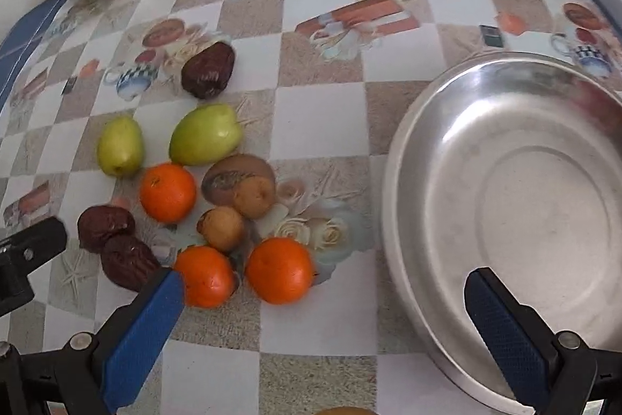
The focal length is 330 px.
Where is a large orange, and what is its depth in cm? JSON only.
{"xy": [278, 270], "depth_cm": 15.4}
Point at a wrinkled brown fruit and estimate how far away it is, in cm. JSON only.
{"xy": [129, 263], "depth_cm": 16.6}
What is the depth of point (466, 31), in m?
0.237
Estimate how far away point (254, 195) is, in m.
0.184
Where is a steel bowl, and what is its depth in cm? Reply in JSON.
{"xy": [519, 168], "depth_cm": 18.9}
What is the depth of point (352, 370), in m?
0.154
